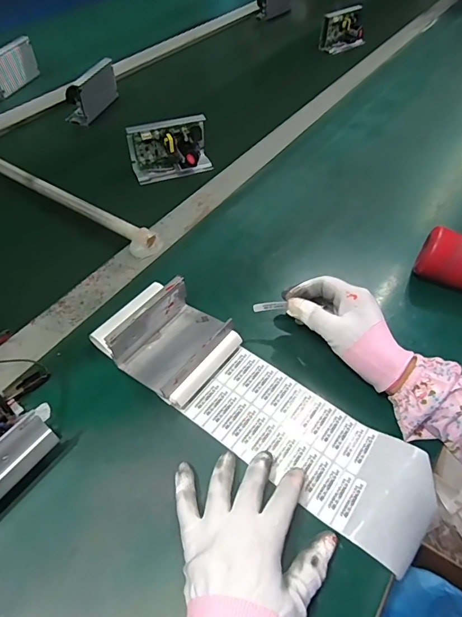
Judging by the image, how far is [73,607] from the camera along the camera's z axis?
326mm

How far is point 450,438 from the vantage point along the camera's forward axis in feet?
1.262

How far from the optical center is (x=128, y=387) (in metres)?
0.436

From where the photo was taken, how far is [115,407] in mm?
425

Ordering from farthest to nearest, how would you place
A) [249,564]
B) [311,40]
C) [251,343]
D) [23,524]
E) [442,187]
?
[311,40] > [442,187] > [251,343] > [23,524] > [249,564]

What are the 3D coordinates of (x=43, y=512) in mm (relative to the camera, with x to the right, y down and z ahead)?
(-164, 179, 365)

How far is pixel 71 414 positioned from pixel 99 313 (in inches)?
5.09

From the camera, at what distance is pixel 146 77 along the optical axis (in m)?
0.937

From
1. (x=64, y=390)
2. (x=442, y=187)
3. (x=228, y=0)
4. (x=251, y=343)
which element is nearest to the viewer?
(x=64, y=390)

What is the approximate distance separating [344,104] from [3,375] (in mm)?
855

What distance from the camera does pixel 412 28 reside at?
1.232 m

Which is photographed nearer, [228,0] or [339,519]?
[339,519]

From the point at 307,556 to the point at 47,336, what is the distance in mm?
354

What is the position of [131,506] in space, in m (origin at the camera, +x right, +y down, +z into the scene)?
(-0.090, 0.179, 0.375)

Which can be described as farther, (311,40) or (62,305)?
(311,40)

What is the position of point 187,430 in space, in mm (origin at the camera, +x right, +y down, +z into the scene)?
(-44, 122, 412)

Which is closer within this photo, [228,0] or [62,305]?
[62,305]

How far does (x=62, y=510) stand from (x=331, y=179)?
57.7cm

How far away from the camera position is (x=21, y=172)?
0.657 meters

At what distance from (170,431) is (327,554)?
0.176 m

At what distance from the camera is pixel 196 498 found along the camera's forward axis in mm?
366

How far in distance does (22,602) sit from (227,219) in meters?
0.494

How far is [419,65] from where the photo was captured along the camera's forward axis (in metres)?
1.007
